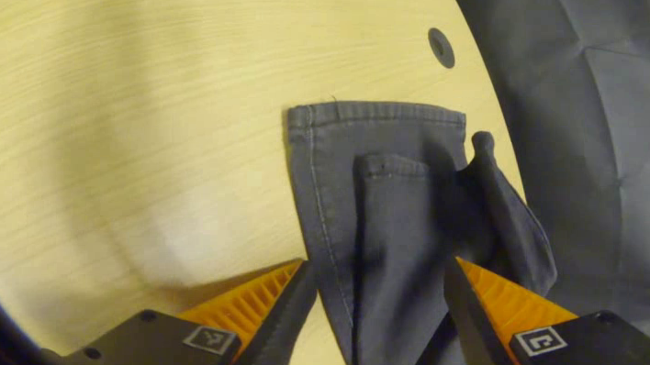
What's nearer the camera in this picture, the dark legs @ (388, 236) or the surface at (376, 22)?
the dark legs @ (388, 236)
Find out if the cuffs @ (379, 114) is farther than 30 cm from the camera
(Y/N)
N
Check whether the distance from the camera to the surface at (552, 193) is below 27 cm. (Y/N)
N
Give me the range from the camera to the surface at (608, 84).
36 cm
